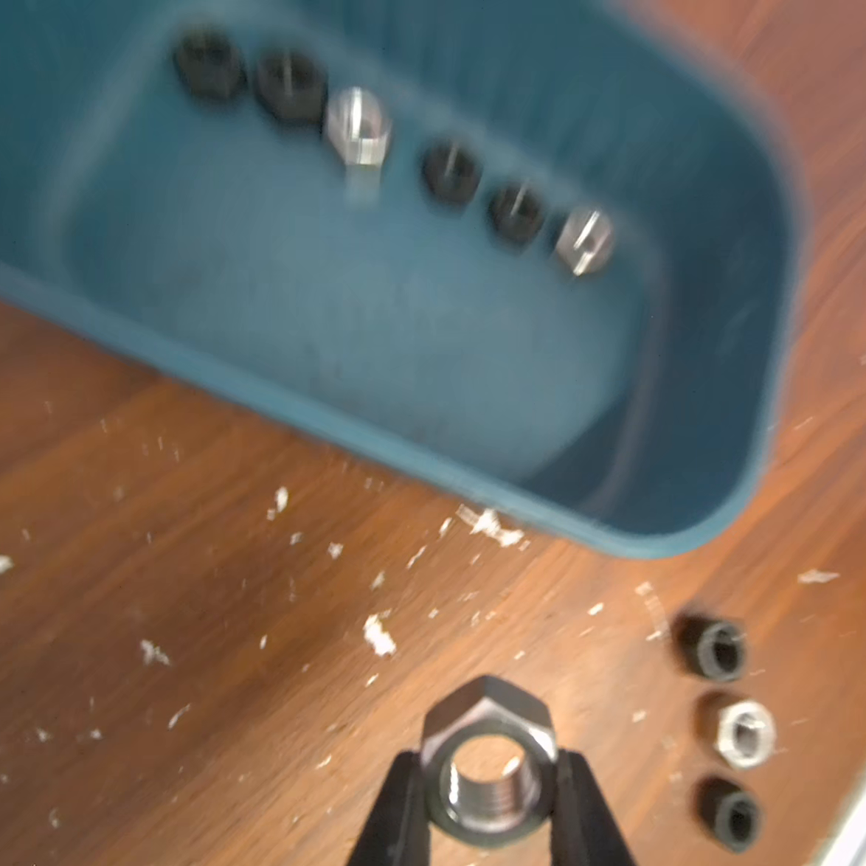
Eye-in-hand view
Looking at the gripper camera image, is the black nut @ (290, 81) narrower than 1 cm? Yes or no? No
Is the silver nut @ (359, 124) narrow enough for the jaws at an opening of 1 cm? Yes or no? No
camera fixed. does the black nut @ (290, 81) move left or right to get centred horizontally? right
